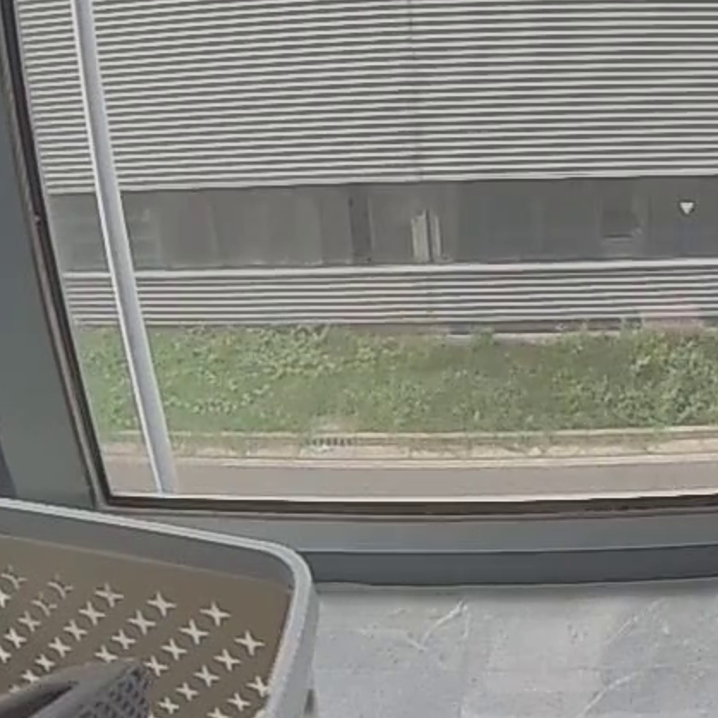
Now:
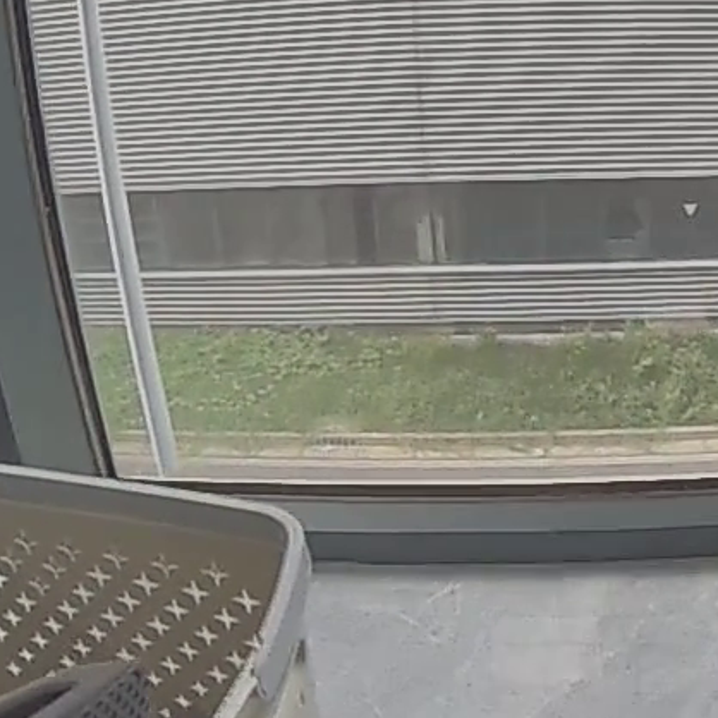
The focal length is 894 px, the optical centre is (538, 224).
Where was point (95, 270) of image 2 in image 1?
[86, 270]
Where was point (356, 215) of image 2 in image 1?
[351, 214]
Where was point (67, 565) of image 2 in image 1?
[59, 603]
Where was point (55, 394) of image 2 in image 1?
[43, 399]
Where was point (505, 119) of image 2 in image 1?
[512, 126]
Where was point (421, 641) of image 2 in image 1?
[427, 667]
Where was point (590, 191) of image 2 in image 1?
[599, 201]
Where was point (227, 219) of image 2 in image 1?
[221, 218]
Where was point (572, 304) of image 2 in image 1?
[581, 318]
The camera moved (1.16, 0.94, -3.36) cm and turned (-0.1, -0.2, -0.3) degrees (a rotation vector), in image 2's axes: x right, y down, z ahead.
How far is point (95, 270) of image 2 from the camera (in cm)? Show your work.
In image 1: (86, 270)
Lens distortion: too large to triangulate
Estimated depth ≈ 96.6 cm
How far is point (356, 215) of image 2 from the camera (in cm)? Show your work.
In image 1: (351, 214)
Lens distortion: small
With the camera's turn undone = (351, 214) rotated by (0.1, 0.2, 0.3) degrees = (354, 211)
Parallax in y = 211 − 215 = -4 px, too small to triangulate
Estimated depth ≈ 94.4 cm
